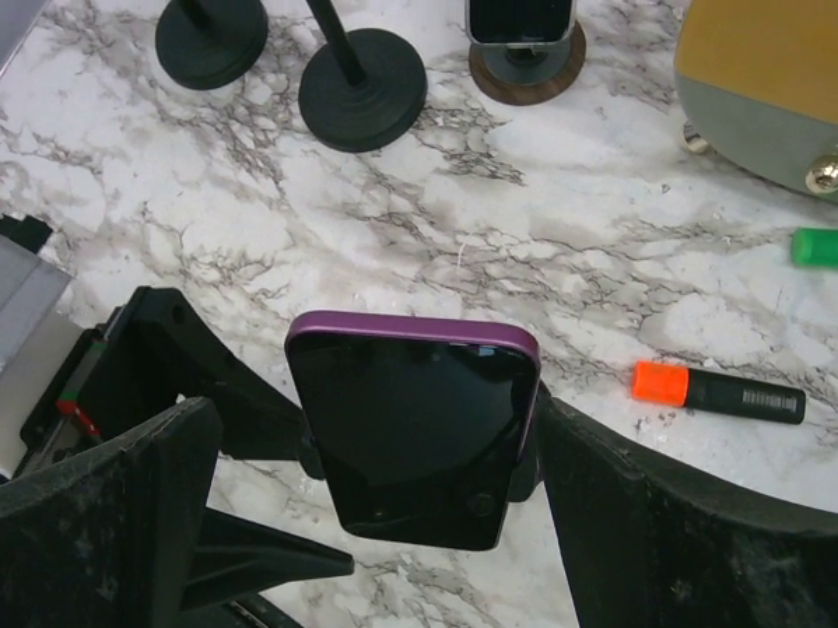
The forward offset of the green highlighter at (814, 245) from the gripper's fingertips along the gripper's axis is 20 centimetres.
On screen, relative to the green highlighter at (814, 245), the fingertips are lower.
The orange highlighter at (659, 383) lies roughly 29 centimetres from the fingertips.
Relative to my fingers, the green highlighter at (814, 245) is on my right.
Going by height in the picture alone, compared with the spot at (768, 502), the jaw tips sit higher.
